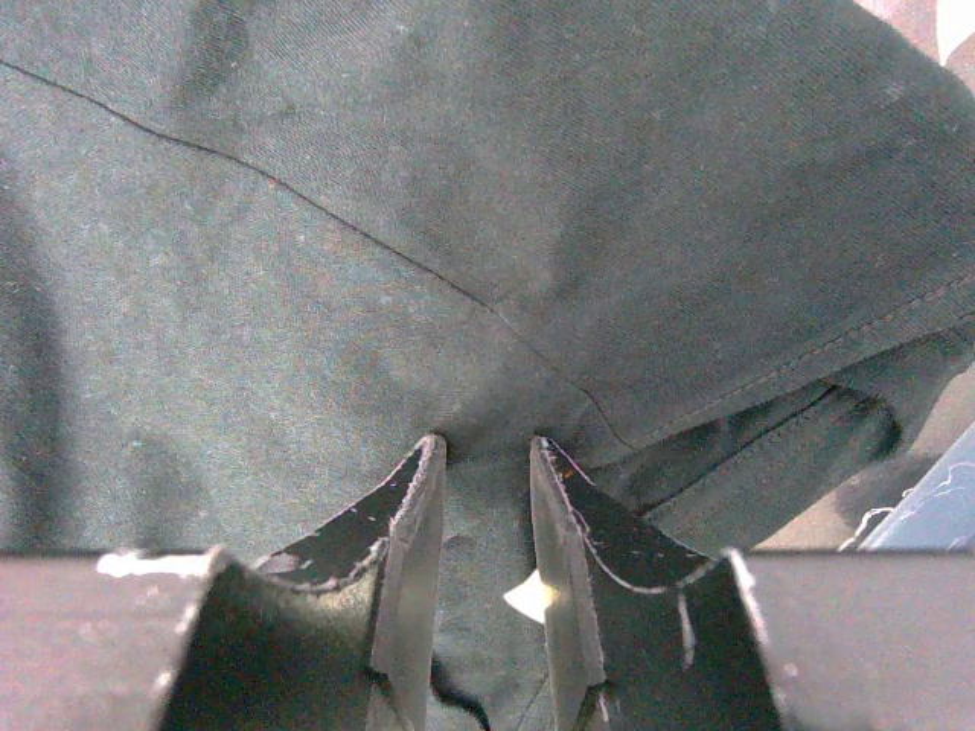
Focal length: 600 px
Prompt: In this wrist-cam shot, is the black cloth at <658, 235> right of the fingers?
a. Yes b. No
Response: a.

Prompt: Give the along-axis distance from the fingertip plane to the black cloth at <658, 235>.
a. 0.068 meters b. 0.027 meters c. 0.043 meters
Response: b.

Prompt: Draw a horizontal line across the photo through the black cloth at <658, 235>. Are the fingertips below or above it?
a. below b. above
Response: a.

